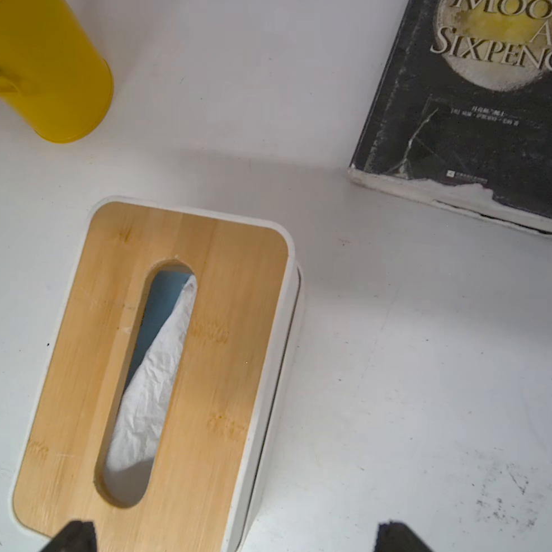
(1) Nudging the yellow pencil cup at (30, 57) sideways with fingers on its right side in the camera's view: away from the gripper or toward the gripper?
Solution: Away from the gripper
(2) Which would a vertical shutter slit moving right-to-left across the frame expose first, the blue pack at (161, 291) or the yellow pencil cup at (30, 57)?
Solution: The blue pack
